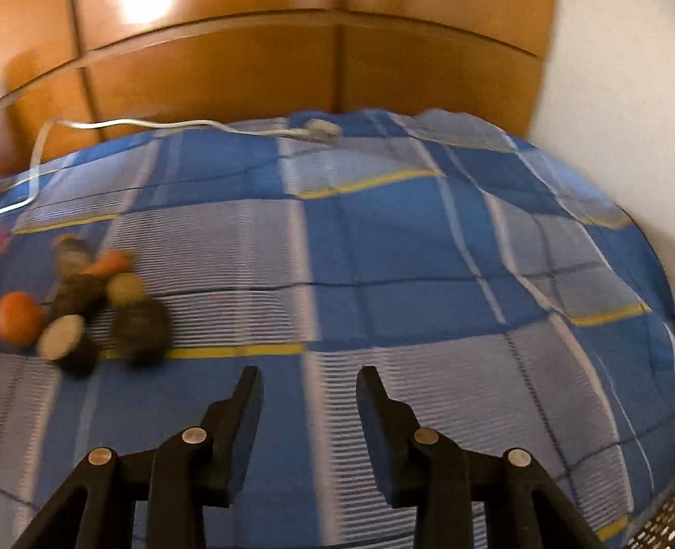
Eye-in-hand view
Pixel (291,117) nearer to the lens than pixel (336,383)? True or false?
false
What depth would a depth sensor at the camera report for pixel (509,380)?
166 mm
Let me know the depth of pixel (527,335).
187 mm
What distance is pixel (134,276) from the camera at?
180 mm
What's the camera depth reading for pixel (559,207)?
319 mm
